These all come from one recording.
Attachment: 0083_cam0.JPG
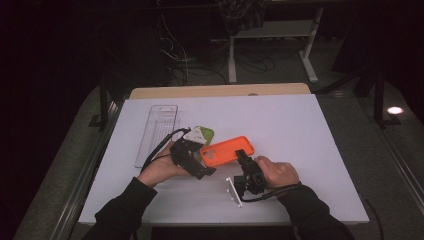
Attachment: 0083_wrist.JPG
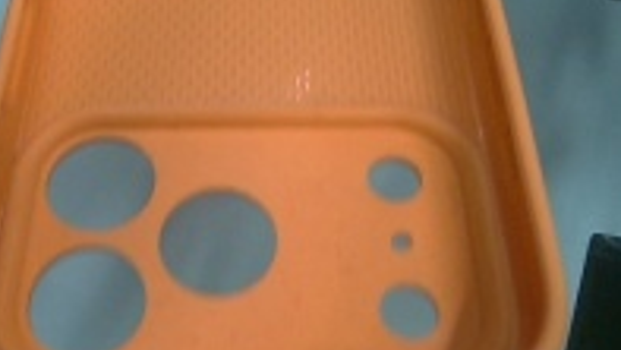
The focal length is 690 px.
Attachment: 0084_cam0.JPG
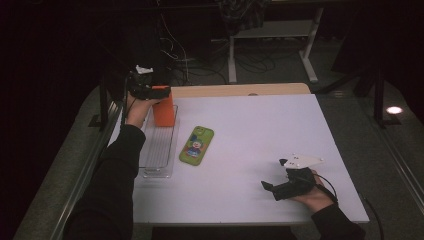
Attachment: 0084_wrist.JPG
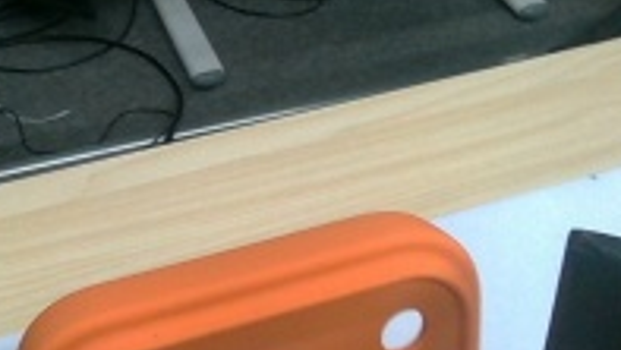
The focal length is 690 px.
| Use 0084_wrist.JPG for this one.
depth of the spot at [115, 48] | 142 cm |
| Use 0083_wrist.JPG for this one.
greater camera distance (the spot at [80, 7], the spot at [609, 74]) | the spot at [609, 74] |
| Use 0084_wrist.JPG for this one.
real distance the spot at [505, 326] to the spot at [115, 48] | 130 cm |
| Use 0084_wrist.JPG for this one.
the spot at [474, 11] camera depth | 162 cm |
